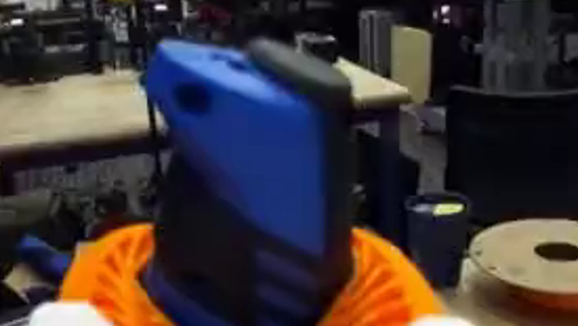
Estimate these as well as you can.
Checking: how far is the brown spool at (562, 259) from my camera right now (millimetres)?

928 mm

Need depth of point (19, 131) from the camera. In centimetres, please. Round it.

226 cm

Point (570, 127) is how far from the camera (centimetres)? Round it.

195 cm

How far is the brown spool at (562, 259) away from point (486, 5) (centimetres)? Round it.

359 cm

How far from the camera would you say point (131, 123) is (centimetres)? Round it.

226 cm

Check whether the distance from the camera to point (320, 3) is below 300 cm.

No

